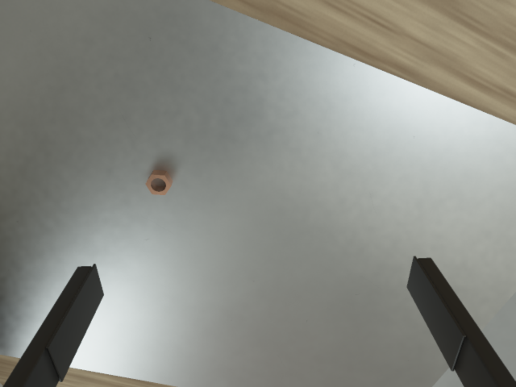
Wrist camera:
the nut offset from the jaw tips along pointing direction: 98 millimetres.
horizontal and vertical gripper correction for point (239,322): 11 millimetres to the left, 131 millimetres down.
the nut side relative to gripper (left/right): Left.
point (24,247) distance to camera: 241 millimetres.
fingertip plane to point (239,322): 102 millimetres.
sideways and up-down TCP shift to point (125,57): 64 millimetres to the left, 57 millimetres up.
